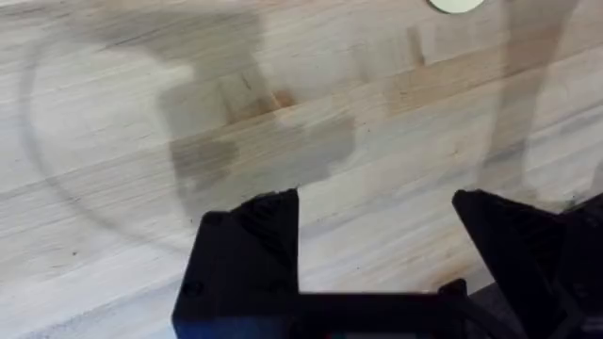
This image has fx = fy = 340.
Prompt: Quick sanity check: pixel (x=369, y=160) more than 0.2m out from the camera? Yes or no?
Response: Yes.

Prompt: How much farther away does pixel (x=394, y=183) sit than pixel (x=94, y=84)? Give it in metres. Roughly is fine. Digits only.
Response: 0.13

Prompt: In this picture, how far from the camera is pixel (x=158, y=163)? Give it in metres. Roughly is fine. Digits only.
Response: 0.33

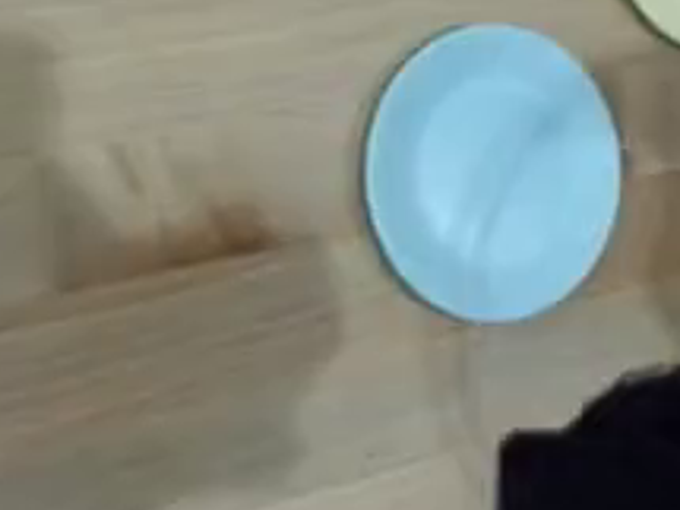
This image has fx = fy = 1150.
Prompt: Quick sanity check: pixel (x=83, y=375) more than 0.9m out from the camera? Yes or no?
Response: No.

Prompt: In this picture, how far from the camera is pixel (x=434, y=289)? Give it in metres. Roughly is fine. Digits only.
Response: 0.44

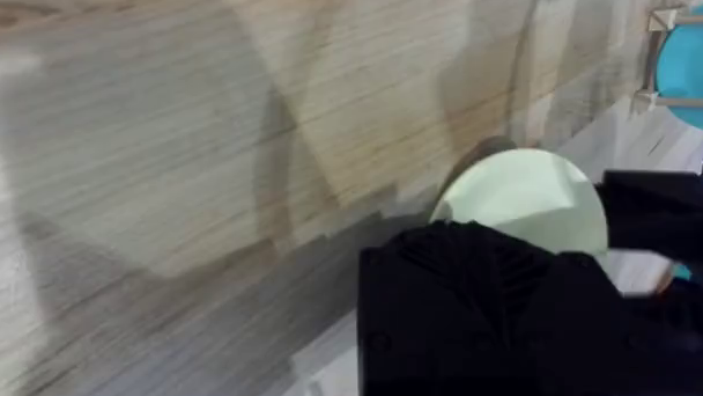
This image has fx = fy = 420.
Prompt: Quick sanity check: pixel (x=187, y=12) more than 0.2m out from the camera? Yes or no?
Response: No.

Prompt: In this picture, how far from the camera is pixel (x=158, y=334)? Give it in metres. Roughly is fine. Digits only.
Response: 0.13

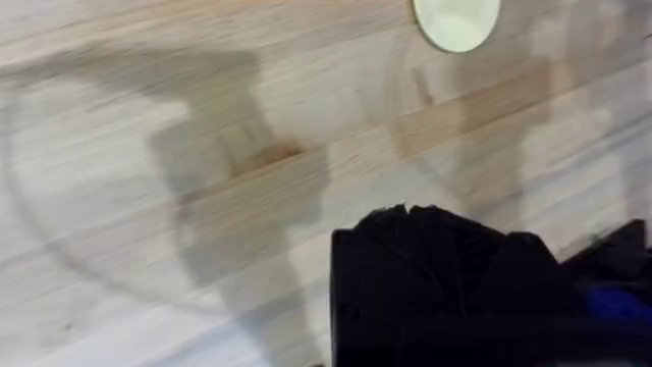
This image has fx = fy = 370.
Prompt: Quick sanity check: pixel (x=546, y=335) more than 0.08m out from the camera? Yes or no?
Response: Yes.

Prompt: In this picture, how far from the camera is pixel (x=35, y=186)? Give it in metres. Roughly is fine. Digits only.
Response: 0.29

